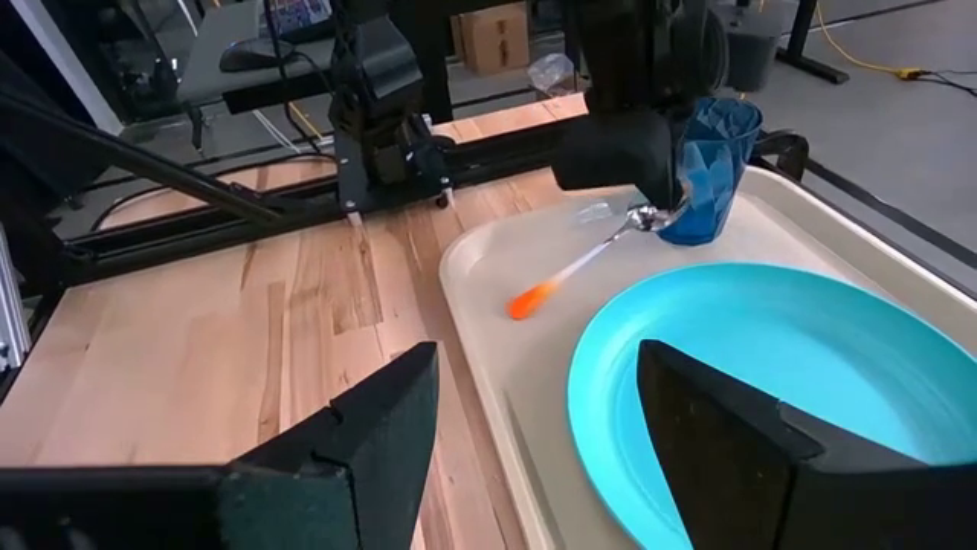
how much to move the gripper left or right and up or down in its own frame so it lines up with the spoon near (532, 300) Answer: 0.016 m right / 0.113 m down
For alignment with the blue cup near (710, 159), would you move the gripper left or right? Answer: Right
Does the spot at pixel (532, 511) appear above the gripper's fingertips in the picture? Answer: No
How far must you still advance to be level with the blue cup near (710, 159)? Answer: 0.291 m
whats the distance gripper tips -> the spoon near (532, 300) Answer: 0.314 m
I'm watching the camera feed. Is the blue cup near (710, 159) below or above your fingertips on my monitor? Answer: Above
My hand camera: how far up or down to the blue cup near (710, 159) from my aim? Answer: 0.005 m up
